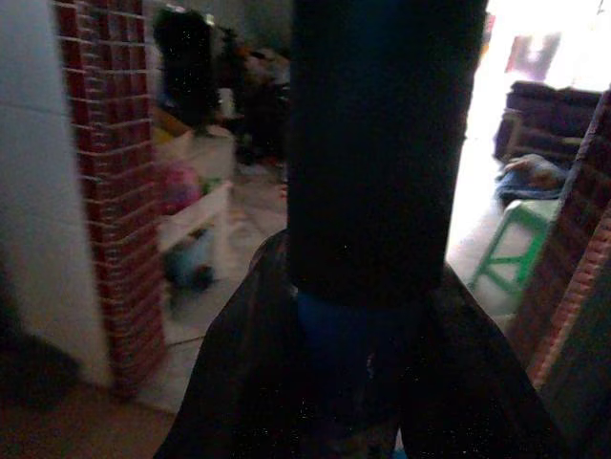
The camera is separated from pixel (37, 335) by 96.3 centimetres.
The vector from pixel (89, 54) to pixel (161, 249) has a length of 50.2 centimetres.
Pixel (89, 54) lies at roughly 63.2 centimetres from the camera.
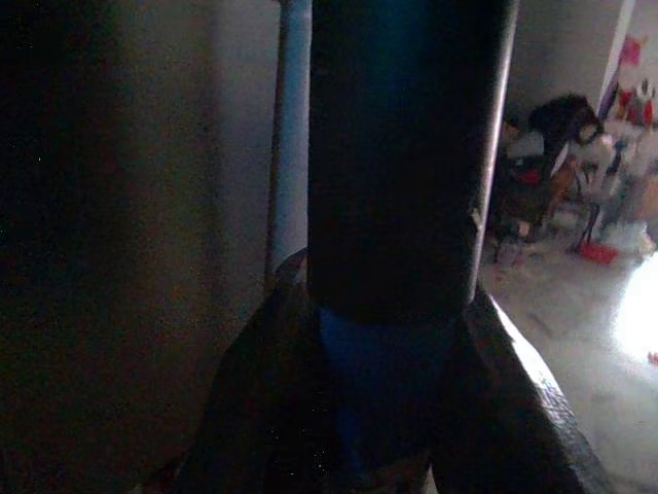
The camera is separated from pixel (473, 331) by 6.3 centimetres.
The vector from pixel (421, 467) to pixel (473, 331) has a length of 2.7 centimetres.
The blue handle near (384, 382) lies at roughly 6.2 centimetres from the camera.
